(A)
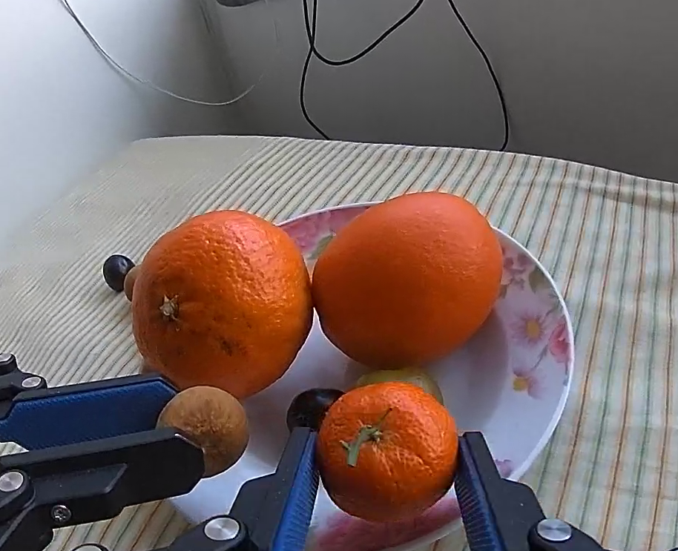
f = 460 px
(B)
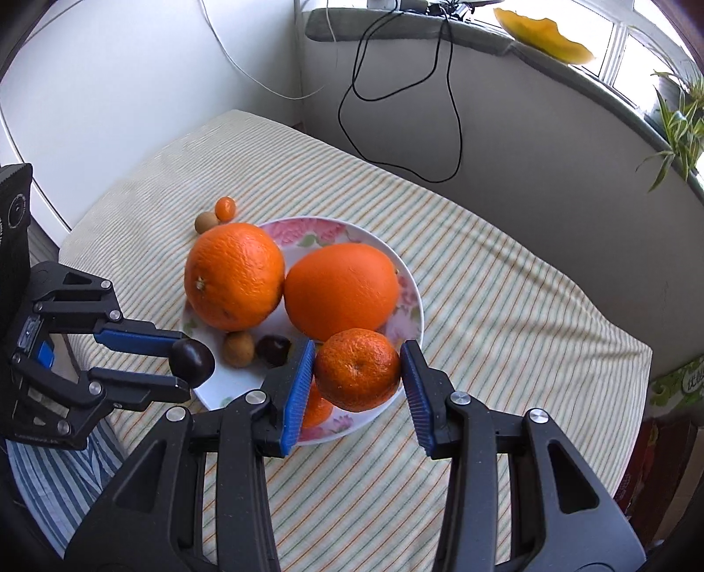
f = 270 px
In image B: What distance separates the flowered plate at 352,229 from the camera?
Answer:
roughly 22.7 cm
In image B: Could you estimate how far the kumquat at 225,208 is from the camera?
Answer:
roughly 26.0 cm
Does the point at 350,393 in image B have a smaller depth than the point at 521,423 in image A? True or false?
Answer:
true
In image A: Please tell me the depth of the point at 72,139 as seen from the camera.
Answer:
roughly 47.6 cm
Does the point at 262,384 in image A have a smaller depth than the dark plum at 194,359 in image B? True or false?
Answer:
false
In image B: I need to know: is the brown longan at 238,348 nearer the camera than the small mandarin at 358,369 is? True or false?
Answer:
false
